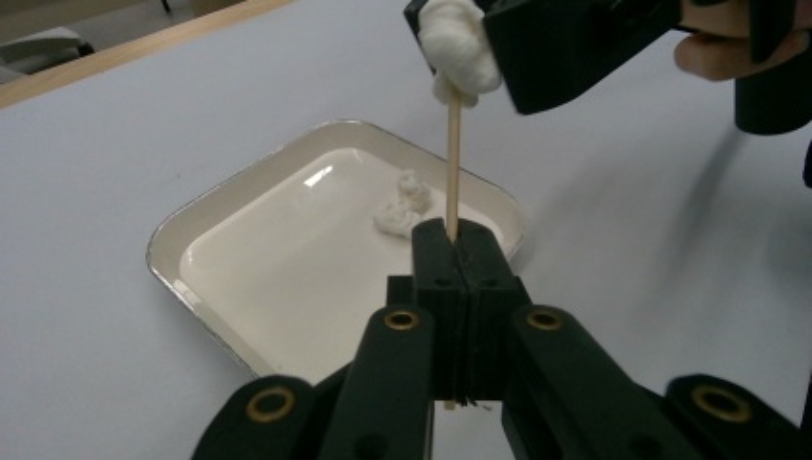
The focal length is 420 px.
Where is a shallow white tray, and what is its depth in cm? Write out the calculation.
Pixel: (272, 255)
Opposite edges: (213, 333), (410, 145)
Span in the image = √((410 - 213)² + (333 - 145)²) = 272 px
Real span ≈ 14.8 cm
Distance = focal length · real span / span in the image = 420 · 14.8 / 272 = 22.9 cm
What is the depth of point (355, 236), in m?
0.224
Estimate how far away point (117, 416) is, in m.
0.164
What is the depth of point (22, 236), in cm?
22.8
